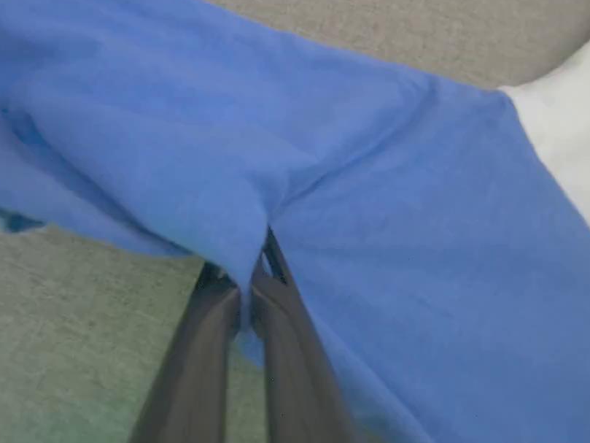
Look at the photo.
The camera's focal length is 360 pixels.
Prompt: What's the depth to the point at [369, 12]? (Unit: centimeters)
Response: 16.5 cm

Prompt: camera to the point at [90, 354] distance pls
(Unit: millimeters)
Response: 101 mm

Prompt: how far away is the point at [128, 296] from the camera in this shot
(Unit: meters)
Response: 0.108 m

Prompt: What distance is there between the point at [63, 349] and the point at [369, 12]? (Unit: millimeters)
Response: 182 mm

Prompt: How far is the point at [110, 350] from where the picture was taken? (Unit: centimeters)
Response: 10.2 cm

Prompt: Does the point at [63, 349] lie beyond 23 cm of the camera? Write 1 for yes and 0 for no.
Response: 0

